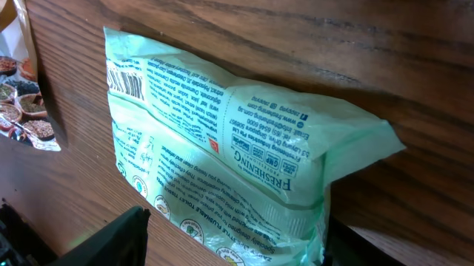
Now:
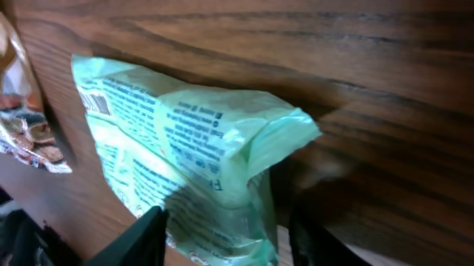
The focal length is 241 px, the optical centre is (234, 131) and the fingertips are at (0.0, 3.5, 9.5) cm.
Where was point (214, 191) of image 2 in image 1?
[280, 190]
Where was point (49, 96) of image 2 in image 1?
[48, 65]
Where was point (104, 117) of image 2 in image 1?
[131, 98]
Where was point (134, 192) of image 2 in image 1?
[156, 181]
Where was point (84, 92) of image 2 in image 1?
[114, 69]
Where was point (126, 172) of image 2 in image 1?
[148, 159]
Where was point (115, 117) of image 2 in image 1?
[151, 100]
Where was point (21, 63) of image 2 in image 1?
[21, 25]
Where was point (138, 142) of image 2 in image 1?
[172, 130]
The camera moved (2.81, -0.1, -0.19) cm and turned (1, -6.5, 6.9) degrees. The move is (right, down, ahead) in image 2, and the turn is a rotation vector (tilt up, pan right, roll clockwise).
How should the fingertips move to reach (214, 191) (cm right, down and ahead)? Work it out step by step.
Same point in image 1: (280, 190)
Lens distortion: small
With the camera's turn undone = (280, 190) rotated by (-1, 6.5, -6.9) degrees = (317, 188)
Shift in x = 317 − 214 = 103 px
Pixels from centre = 317 − 234 = 83 px
Depth = (focal length × move right − pixels from centre × move ahead) ÷ shift = (241 × 2.81 − 83 × (-0.19)) ÷ 103 = (677.21 − (-15.77)) ÷ 103 = 692.98 ÷ 103 = 6.7 cm
Right of the camera = (x − centre x) × depth ÷ focal length = (214 − 234) × 6.7 ÷ 241 = -0.6 cm
Down from the camera = (y − centre y) × depth ÷ focal length = (191 − 131) × 6.7 ÷ 241 = 1.7 cm
Offset = (right, down, depth) − fingertips = (-0.6, 1.7, 6.7) − (0.0, 3.5, 9.5) = (-0.6, -1.8, -2.8) cm
Between the fingers? no
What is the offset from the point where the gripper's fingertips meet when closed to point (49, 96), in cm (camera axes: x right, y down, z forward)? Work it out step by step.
Same point in image 1: (48, 65)
Lens distortion: small
With the camera's turn undone = (48, 65) rotated by (-1, 6.5, -6.9) degrees = (83, 94)
Shift in x = 83 − 49 = 34 px
Pixels from centre = 83 − 234 = -151 px
Depth = (focal length × move right − pixels from centre × move ahead) ÷ shift = (241 × 2.81 − (-151) × (-0.19)) ÷ 34 = (677.21 − 28.69) ÷ 34 = 648.52 ÷ 34 = 19.1 cm
Right of the camera ≈ -14.8 cm
Down from the camera ≈ -2.9 cm
Offset = (right, down, depth) − fingertips = (-14.8, -2.9, 19.1) − (0.0, 3.5, 9.5) = (-14.8, -6.4, 9.6) cm
Between the fingers? no
